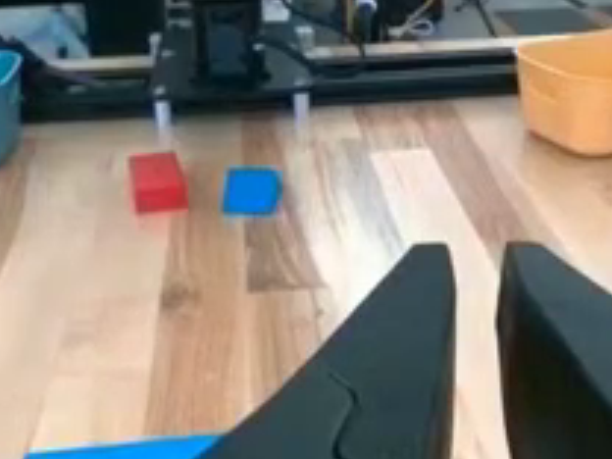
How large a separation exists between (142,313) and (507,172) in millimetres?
266

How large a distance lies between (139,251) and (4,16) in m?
0.65

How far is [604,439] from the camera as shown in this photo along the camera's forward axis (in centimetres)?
7.4

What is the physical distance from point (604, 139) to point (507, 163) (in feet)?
0.22

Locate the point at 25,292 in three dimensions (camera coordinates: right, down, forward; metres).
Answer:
(-0.144, 0.031, 0.513)

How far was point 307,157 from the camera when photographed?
0.67 metres

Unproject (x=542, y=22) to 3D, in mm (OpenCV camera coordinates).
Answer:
(1008, -879, 3905)

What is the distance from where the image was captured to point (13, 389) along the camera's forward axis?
436 mm

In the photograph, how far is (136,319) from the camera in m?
0.48

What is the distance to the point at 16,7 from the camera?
1.09m

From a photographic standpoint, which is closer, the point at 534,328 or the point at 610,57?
the point at 534,328

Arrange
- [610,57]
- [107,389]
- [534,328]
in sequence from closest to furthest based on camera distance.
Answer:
[534,328], [107,389], [610,57]

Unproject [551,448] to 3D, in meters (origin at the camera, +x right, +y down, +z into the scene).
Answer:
(0.023, 0.020, 0.090)

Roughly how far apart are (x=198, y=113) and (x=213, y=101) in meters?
0.02

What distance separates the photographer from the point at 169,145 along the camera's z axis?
697 mm

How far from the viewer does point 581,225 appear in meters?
0.55

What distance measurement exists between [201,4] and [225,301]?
0.32 m

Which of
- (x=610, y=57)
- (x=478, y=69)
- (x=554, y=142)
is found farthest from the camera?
(x=478, y=69)

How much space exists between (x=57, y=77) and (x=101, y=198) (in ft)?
0.56

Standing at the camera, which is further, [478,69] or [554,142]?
[478,69]

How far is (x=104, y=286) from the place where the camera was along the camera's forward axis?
1.680 feet

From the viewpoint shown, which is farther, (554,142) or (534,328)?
(554,142)

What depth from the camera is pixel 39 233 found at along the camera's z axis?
574mm
